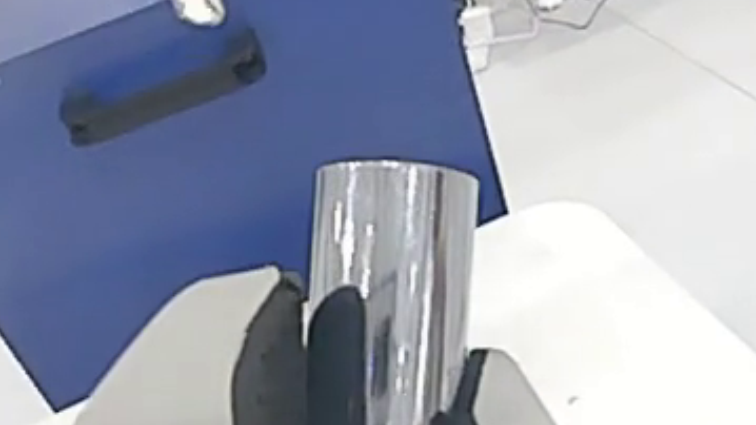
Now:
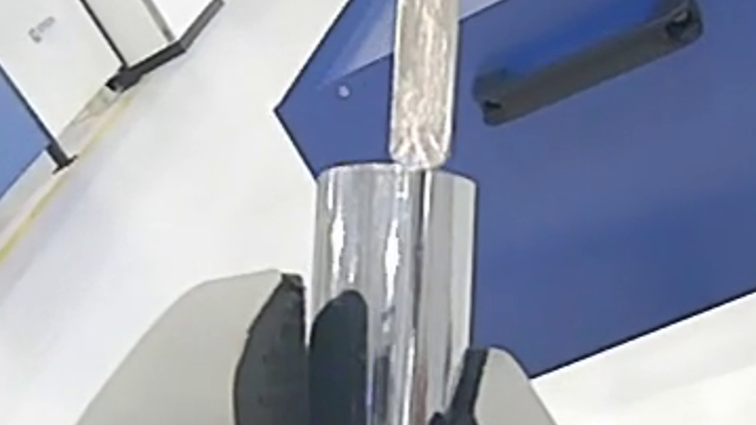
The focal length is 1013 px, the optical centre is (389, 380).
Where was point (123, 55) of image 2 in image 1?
out of view
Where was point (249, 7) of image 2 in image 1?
out of view
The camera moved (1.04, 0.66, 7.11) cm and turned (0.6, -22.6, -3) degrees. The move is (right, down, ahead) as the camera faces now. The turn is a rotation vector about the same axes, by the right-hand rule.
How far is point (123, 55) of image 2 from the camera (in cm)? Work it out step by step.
In image 1: out of view, so can't triangulate
Depth ≈ 635.9 cm
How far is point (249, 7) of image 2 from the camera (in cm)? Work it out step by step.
In image 1: out of view, so can't triangulate
Depth ≈ 627.9 cm
